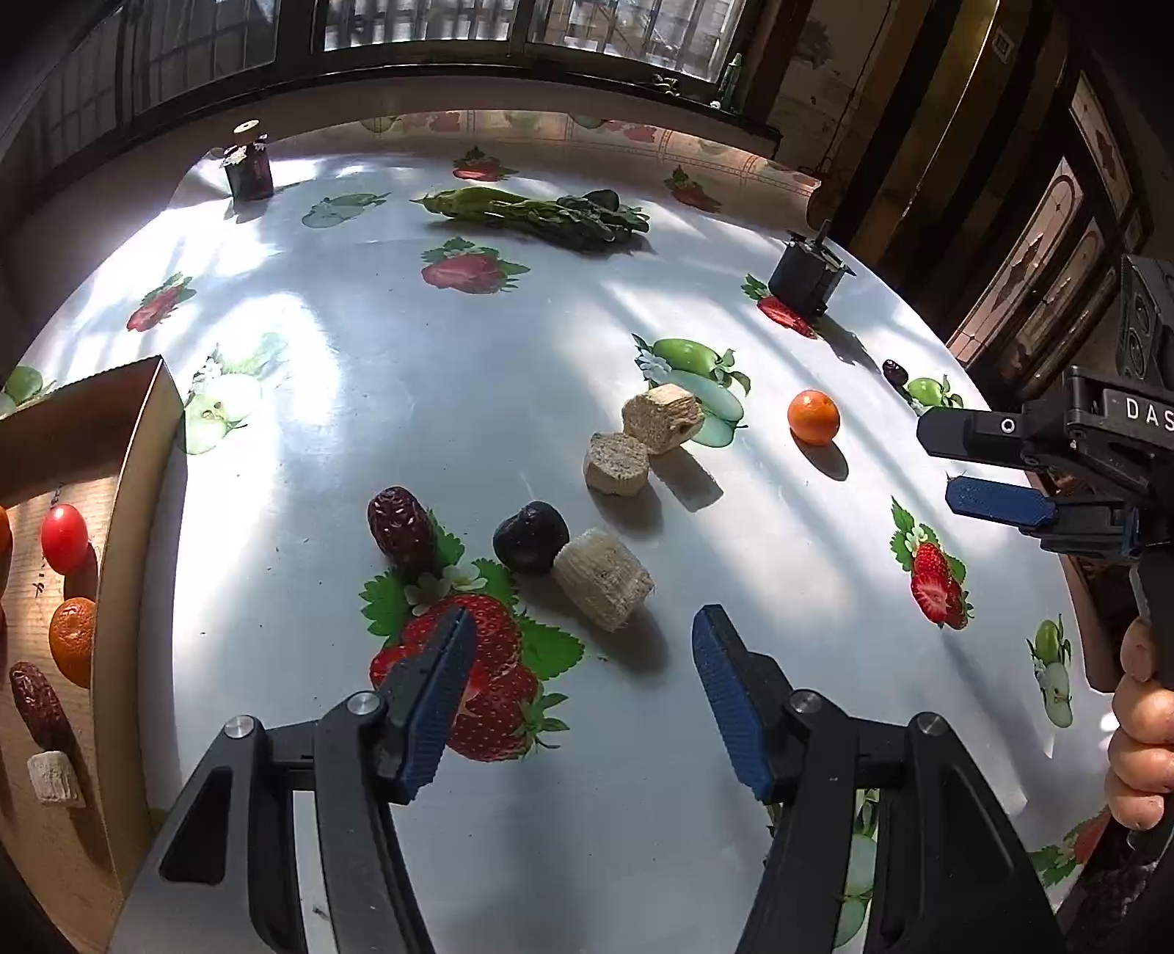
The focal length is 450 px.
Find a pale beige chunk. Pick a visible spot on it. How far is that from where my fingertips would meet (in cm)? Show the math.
Where the fingertips would meet: pixel (584, 612), depth ~ 13.1 cm
Pale beige chunk: pixel (596, 571), depth ~ 14.8 cm
Forward = object depth - fingertip depth = 14.8 - 13.1 = 1.7 cm
Right of the fingertips ~ 0.4 cm
Down from the fingertips ~ -1.0 cm
Straight-line distance = sqrt(forward**2 + right**2 + down**2) = sqrt(1.7**2 + 0.4**2 + (-1.0)**2) = 2.0 cm
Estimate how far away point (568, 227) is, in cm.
31.4
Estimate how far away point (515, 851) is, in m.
0.11
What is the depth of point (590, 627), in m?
0.16
